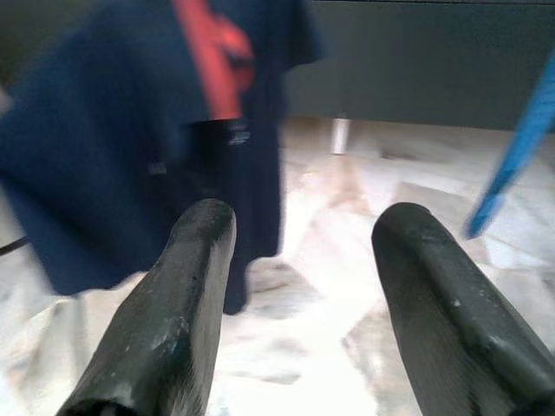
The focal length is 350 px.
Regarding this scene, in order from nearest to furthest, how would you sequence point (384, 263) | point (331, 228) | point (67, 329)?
point (384, 263), point (67, 329), point (331, 228)

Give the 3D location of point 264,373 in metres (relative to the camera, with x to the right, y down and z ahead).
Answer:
(-0.031, 0.355, 0.735)

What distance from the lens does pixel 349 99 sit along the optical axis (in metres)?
0.933

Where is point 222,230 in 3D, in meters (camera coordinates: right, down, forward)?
(-0.015, 0.006, 0.090)

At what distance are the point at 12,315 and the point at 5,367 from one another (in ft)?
0.407

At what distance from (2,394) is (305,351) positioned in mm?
648

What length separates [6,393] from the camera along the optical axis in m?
0.723

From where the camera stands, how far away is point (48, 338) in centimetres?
79.3

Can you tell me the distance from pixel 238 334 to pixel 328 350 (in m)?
0.206

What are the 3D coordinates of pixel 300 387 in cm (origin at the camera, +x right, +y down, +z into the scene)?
(4.5, 37.5, 71.5)

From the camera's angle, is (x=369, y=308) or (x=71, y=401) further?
(x=369, y=308)

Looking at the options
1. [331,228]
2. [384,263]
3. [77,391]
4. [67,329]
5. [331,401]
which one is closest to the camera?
[77,391]

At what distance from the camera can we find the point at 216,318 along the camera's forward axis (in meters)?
0.076

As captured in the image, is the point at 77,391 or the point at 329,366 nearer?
the point at 77,391

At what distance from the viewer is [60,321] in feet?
2.680

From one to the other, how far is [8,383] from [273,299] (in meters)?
0.600

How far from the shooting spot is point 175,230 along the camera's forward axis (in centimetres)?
8.7

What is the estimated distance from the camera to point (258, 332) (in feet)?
2.618

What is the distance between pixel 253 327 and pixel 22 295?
0.587 metres

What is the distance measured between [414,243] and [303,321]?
77.9 cm

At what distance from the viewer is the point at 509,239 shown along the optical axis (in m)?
0.956

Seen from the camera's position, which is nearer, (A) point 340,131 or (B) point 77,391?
(B) point 77,391

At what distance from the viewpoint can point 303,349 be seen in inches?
30.30
